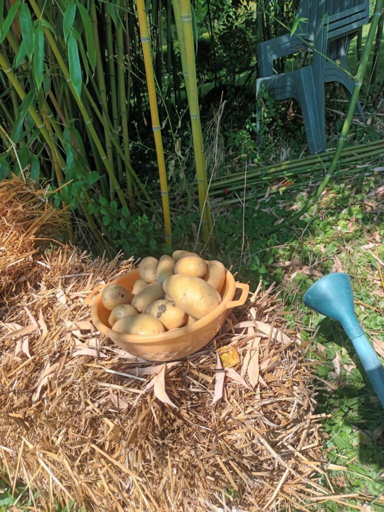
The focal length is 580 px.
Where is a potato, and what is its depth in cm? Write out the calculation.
Position in the image: (192, 294)
Opposite edges: (165, 281), (216, 306)
Span in the image = sqrt((216 - 165)^2 + (306 - 281)^2) = 57 px
Real span: about 11.6 cm
Distance from the camera = focal length * real span / span in the image = 580 * 11.6 / 57 = 118.0 cm
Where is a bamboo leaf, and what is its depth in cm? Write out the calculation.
Position in the image: (74, 64)
Opposite edges: (70, 33), (79, 99)
Span in the image = sqrt((79 - 70)^2 + (99 - 33)^2) = 67 px
Real span: about 13.9 cm
Distance from the camera = focal length * real span / span in the image = 580 * 13.9 / 67 = 120.3 cm
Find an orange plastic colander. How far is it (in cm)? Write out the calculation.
Position in the image: (170, 338)
Opposite edges: (98, 328), (243, 302)
Span in the image = sqrt((243 - 98)^2 + (328 - 302)^2) = 147 px
Real span: about 30.2 cm
Distance from the camera = focal length * real span / span in the image = 580 * 30.2 / 147 = 119.2 cm
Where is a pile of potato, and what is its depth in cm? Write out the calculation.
Position in the image: (166, 294)
Opposite edges: (108, 317), (225, 271)
Span in the image = sqrt((225 - 108)^2 + (317 - 271)^2) = 126 px
Real span: about 26.3 cm
Distance from the camera = focal length * real span / span in the image = 580 * 26.3 / 126 = 121.1 cm
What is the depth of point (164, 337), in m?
1.14
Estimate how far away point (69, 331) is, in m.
1.36
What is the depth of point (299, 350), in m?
1.30
